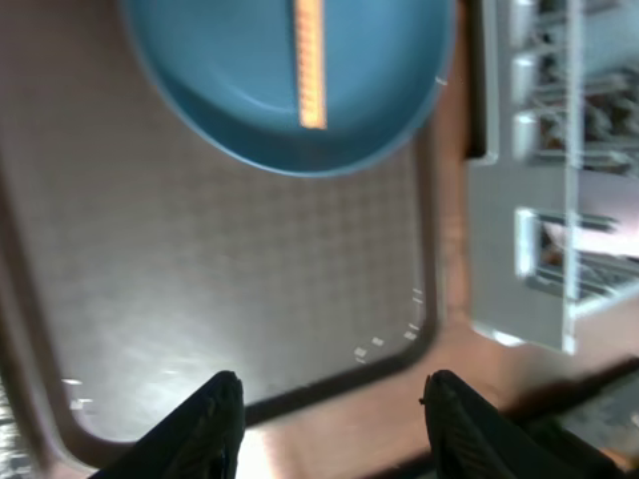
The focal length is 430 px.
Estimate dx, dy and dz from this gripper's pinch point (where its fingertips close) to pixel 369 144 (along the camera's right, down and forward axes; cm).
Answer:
(3.2, -9.8, 19.3)

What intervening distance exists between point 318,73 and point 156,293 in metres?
0.18

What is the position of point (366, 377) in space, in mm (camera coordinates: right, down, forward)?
(40, 116, 362)

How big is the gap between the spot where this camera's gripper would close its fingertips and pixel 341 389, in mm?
274

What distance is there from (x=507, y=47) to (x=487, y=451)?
12.45 inches

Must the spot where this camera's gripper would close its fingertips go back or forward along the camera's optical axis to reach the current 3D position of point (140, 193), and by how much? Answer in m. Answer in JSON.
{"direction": "forward", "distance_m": 0.180}

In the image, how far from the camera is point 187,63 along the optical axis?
0.864ft

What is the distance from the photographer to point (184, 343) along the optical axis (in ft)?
0.99

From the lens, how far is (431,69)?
29.0cm

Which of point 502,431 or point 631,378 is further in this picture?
point 631,378

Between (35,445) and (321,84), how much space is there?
0.980ft

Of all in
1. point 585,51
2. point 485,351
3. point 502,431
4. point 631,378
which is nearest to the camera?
point 502,431

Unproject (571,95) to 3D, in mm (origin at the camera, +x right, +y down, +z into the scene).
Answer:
(162, -93, 272)

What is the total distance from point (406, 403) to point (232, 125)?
0.943 ft

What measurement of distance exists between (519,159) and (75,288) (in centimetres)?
31.8

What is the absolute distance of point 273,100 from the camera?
29.3cm

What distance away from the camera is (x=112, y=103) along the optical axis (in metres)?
0.26

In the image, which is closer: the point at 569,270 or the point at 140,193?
the point at 140,193

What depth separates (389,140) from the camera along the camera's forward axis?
284mm

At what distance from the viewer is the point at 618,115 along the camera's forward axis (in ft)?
1.35

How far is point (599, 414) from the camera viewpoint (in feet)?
1.58

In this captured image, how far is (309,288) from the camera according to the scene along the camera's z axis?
333 millimetres

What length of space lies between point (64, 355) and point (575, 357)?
0.50 metres

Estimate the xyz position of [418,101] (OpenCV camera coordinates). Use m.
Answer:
(0.067, -0.093, 0.289)

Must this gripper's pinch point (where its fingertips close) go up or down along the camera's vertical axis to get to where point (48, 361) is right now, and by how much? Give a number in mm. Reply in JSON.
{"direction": "down", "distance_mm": 42}

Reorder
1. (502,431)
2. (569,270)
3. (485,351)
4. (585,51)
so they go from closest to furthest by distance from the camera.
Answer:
1. (502,431)
2. (569,270)
3. (585,51)
4. (485,351)

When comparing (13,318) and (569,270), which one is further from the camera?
(569,270)
